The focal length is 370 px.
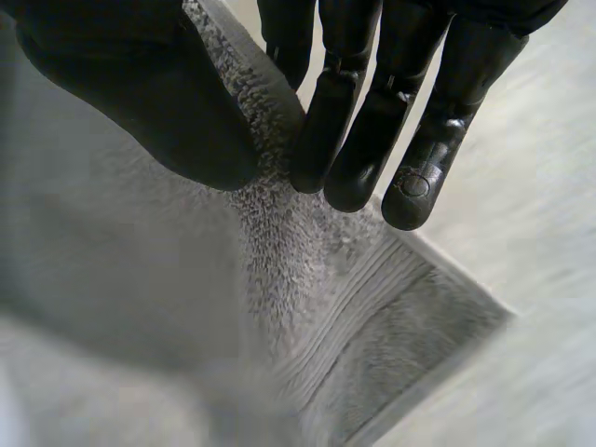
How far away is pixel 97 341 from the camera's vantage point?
1.779ft

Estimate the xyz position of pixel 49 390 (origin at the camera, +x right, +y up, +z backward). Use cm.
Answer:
(-34.9, -24.3, -51.8)

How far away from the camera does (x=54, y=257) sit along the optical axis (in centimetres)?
56.3

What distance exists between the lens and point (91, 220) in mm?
580

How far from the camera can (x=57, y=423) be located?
1.671 ft

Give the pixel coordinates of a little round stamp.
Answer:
(414, 184)

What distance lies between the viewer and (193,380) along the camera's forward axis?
21.41 inches

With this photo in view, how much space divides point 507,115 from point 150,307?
2.475ft

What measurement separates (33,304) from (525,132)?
92.4 cm

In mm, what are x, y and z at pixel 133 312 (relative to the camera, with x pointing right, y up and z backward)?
(-245, -140, -556)

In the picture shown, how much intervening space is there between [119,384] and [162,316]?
0.365 ft

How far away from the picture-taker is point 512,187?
714mm

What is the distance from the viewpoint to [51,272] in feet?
1.83

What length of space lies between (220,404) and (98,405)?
0.17 meters

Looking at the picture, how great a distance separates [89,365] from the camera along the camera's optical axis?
534mm
